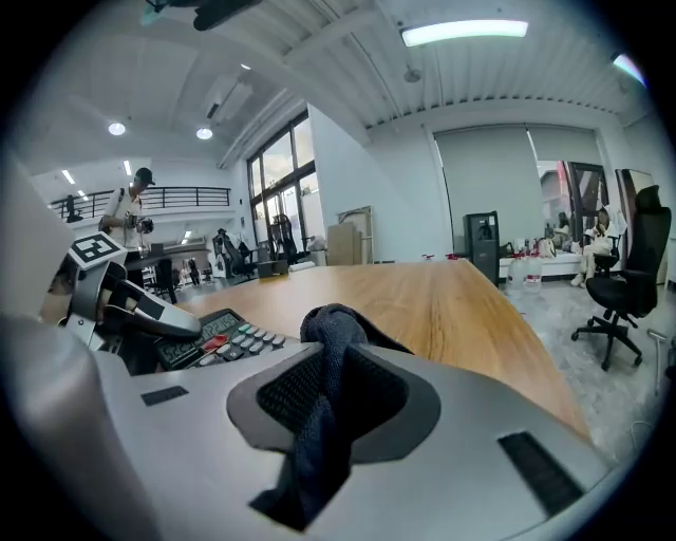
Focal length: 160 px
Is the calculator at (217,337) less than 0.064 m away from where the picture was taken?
no

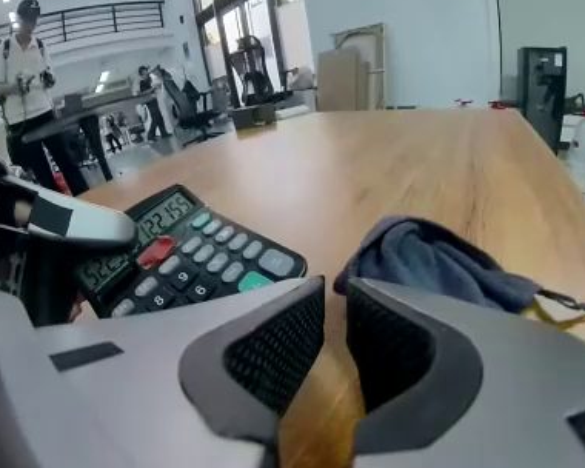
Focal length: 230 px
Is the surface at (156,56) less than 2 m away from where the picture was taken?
no

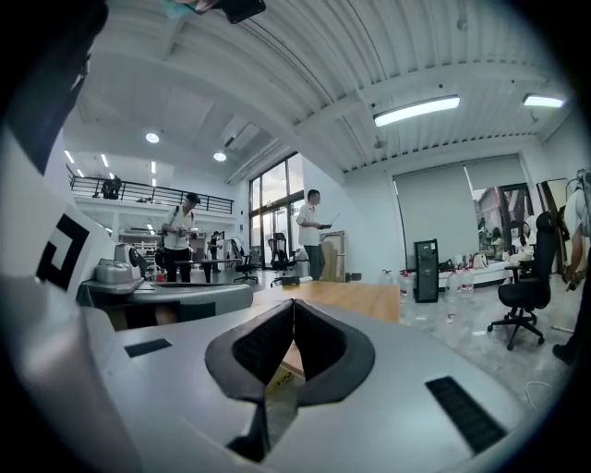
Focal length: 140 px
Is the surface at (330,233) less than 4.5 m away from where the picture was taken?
yes

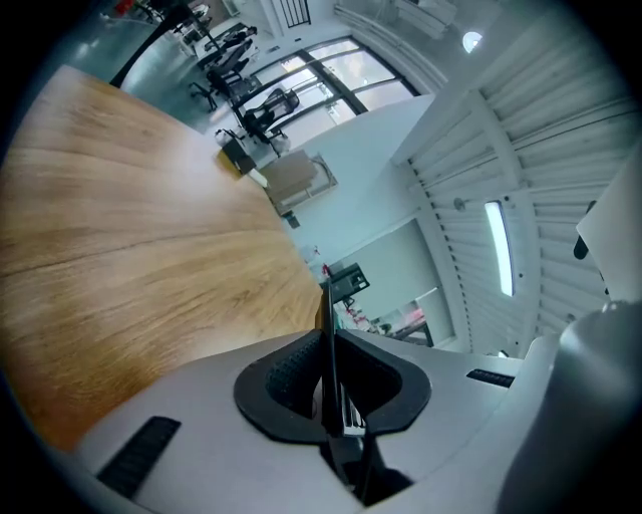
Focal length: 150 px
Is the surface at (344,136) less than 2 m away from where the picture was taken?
no

